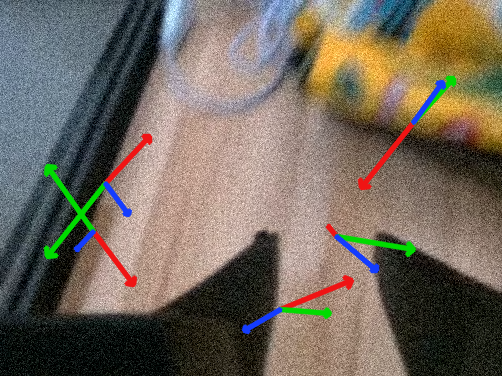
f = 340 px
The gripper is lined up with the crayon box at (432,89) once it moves 43 mm right and 48 mm up.
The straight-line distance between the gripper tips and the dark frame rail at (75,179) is 190 mm.
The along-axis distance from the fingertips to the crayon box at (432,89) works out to 43 mm.
